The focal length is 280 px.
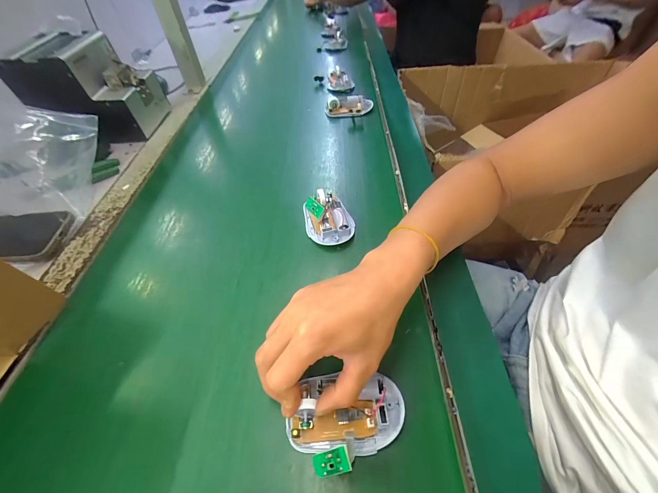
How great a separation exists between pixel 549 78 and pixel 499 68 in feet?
0.427

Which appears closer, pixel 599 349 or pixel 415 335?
pixel 415 335

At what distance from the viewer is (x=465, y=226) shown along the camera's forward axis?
0.304 m

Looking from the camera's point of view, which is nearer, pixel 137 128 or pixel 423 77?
pixel 137 128

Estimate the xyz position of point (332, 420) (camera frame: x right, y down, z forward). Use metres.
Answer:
(0.003, 0.142, 0.230)

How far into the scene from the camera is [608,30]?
153.2cm

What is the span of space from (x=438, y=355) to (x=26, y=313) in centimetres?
40.5

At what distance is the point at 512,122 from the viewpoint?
791 millimetres

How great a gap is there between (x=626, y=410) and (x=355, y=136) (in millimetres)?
513

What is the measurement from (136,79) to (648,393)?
848 mm

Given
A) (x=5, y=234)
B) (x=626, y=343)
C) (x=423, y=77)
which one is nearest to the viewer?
(x=626, y=343)

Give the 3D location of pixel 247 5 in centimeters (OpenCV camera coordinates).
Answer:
(-47.1, -139.6, 164.3)

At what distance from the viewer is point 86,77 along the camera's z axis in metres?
0.483

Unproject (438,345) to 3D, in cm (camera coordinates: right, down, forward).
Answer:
(10.6, 9.6, 27.5)

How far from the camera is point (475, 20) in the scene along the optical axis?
141.3cm

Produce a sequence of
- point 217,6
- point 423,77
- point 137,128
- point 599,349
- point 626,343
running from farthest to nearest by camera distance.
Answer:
point 217,6
point 423,77
point 137,128
point 599,349
point 626,343

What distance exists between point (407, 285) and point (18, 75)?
69.2cm

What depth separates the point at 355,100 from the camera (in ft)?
1.882

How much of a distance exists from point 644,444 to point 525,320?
0.507ft

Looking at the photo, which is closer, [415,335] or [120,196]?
[415,335]

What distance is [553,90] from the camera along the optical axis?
0.771 metres

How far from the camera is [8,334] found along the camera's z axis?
0.275 meters

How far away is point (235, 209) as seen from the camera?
872 mm
